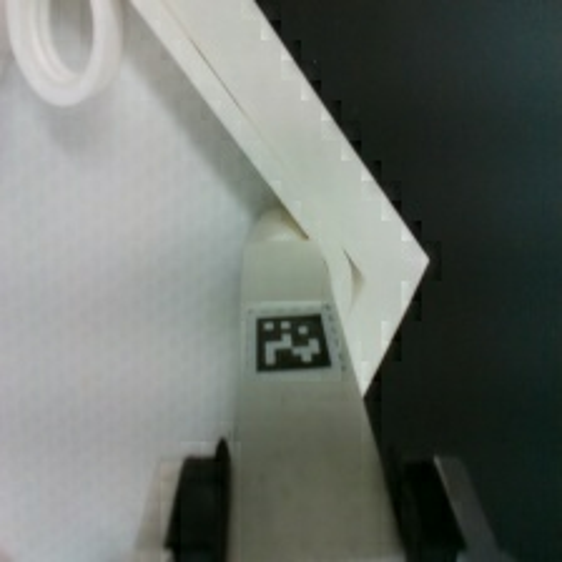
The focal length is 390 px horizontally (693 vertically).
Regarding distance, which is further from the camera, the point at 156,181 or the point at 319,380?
the point at 156,181

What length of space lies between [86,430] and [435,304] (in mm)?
180

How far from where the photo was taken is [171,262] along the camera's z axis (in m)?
0.186

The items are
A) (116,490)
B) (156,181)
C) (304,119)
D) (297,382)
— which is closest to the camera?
(297,382)

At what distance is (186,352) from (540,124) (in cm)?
18.5

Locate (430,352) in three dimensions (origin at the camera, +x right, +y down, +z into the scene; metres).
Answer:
(0.077, 0.023, 0.211)

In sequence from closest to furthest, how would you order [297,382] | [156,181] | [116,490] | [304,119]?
[297,382] → [304,119] → [156,181] → [116,490]

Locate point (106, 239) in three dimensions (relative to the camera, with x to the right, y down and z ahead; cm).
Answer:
(-8.1, -0.9, 18.1)

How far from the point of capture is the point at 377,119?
0.186m

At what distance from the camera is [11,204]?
0.174 metres

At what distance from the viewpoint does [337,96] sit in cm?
18.3

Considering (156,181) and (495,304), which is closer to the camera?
(156,181)

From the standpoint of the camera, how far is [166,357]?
0.636 ft

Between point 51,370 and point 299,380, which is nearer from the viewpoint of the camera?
point 299,380

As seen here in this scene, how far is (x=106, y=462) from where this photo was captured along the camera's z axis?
20.1 cm

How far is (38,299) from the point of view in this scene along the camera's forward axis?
0.600ft

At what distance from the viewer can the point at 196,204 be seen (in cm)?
18.2

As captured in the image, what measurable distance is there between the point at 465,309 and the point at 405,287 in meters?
0.054

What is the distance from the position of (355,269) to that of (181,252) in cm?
8.0

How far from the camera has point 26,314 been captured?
18.4cm

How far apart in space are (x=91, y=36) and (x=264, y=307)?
4.44 inches

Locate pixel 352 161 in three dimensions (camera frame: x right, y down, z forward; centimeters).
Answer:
(2.8, -2.7, 16.3)
